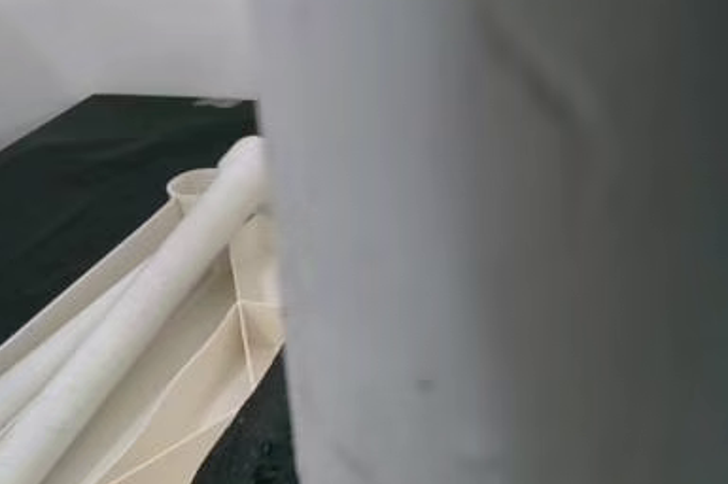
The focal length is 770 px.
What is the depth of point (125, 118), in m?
0.733
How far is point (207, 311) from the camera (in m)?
0.447
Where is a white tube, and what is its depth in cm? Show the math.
Pixel: (53, 418)
Edges: (52, 382), (92, 414)
Apparent size = √((92 - 52)² + (414 - 382)²) = 51 px
Physical size ≈ 2.5 cm
Distance from the camera = focal length × physical size / apparent size = 770 × 2.5 / 51 = 37.7 cm
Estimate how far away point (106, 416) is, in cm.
36.7
